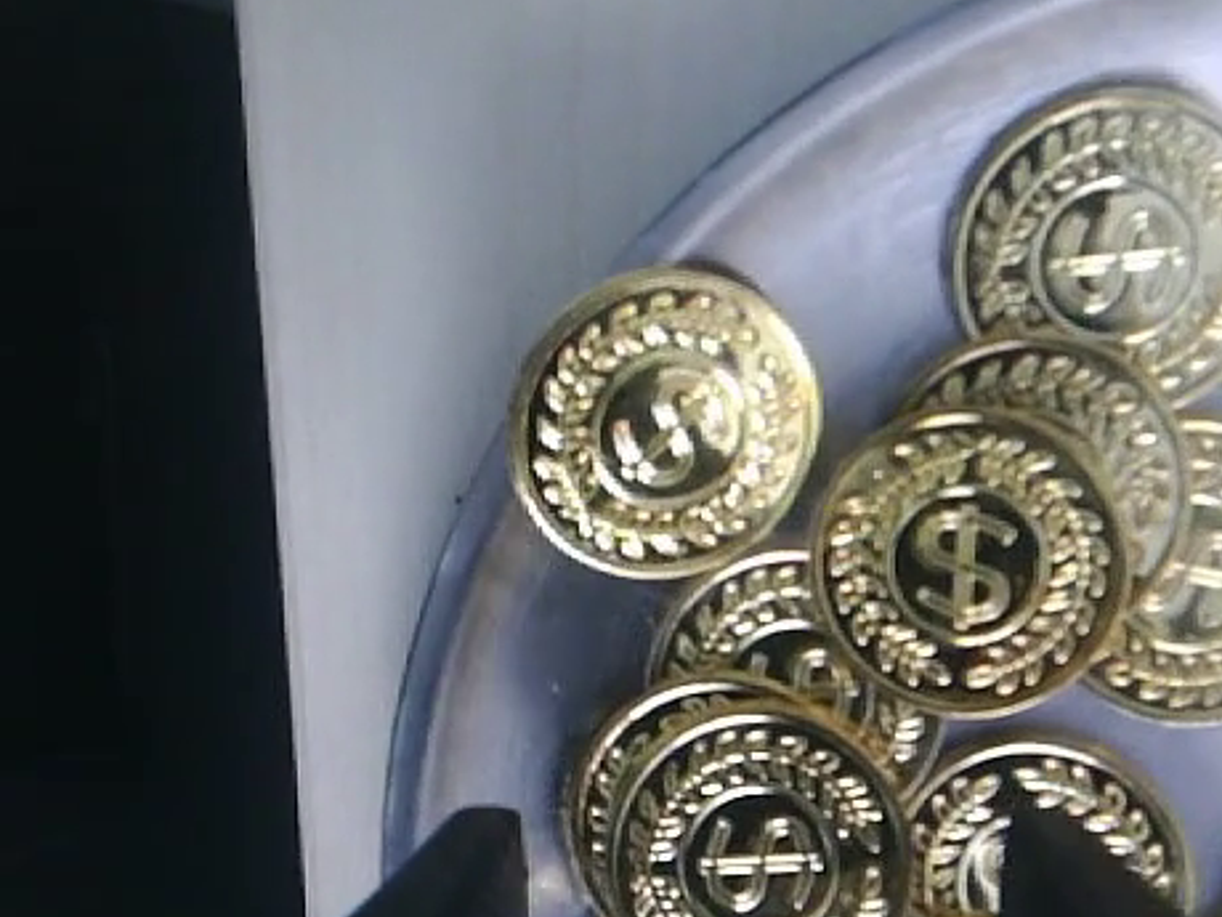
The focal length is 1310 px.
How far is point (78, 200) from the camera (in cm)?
33.2
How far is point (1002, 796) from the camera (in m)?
0.150
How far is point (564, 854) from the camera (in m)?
0.152
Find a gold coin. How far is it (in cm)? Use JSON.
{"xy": [766, 854], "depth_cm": 14.7}
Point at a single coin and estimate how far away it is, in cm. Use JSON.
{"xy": [670, 426], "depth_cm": 14.1}
